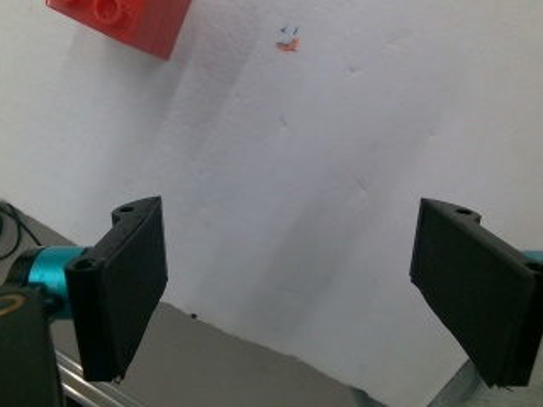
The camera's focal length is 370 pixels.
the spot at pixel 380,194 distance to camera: 6.4 in
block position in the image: 121,21
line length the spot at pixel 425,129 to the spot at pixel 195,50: 4.0 in
